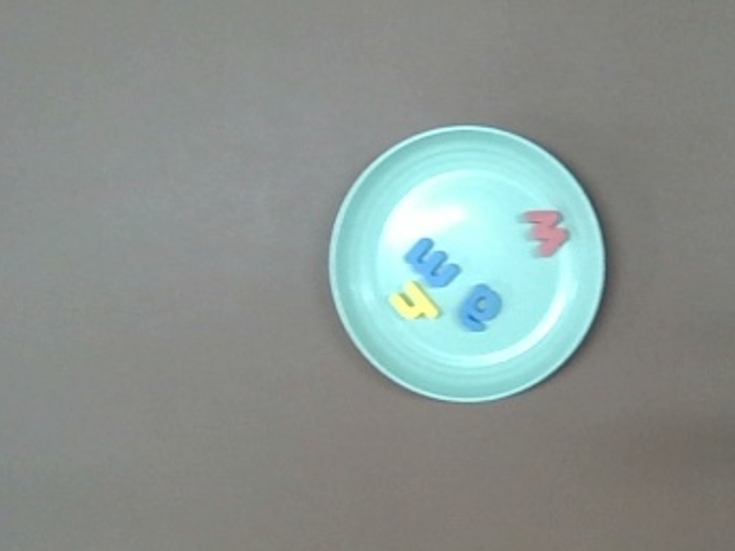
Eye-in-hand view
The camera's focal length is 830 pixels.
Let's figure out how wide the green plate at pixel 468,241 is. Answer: around 20.1 cm
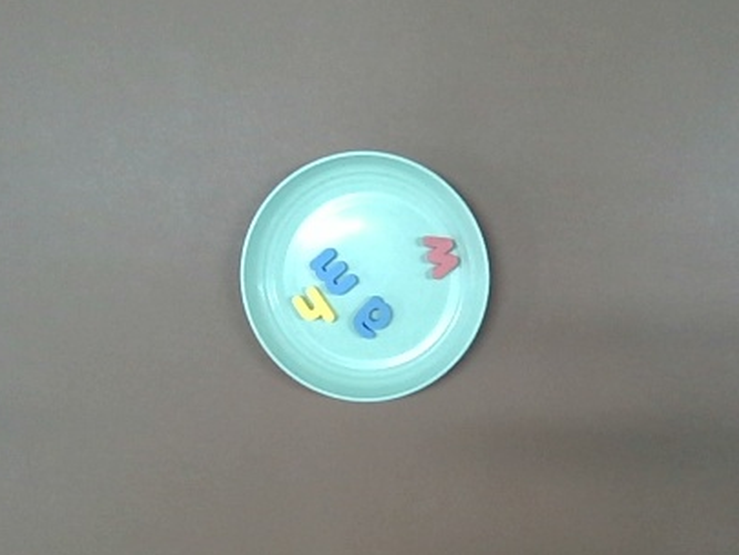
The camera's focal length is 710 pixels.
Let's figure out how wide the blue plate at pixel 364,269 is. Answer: around 19.8 cm
